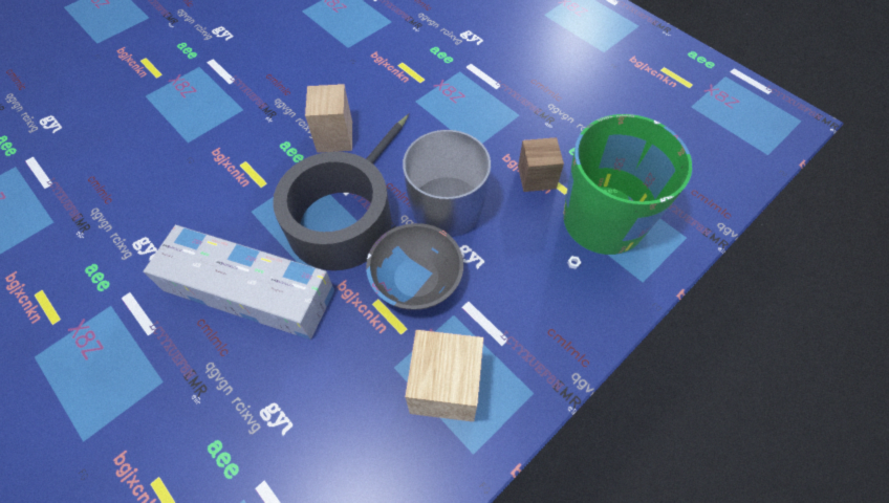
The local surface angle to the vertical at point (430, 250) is 47 deg.
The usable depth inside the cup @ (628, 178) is 9.0 cm.
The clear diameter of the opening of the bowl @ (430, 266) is 7.8 cm.
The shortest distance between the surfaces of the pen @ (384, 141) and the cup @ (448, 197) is 5.7 cm.
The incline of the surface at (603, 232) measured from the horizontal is 85 deg.
